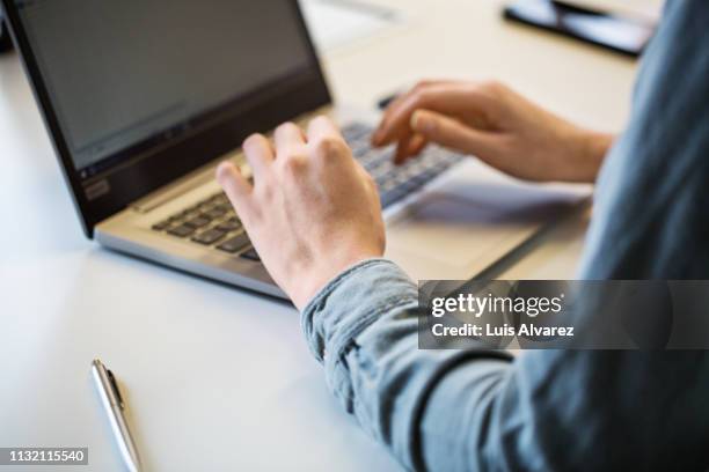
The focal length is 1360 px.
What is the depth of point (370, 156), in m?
1.227
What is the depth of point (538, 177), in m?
1.176
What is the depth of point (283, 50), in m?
1.274
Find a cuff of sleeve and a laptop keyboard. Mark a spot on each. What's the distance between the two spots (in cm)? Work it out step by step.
Cuff of sleeve: at (353, 303), depth ~ 91.0 cm
Laptop keyboard: at (374, 161), depth ~ 121.9 cm
Difference across the image ~ 11.4 cm
Depth difference = 121.9 - 91.0 = 30.9 cm
Distance = sqrt(difference across the image**2 + depth difference**2) = sqrt(11.4**2 + 30.9**2) = 32.9 cm
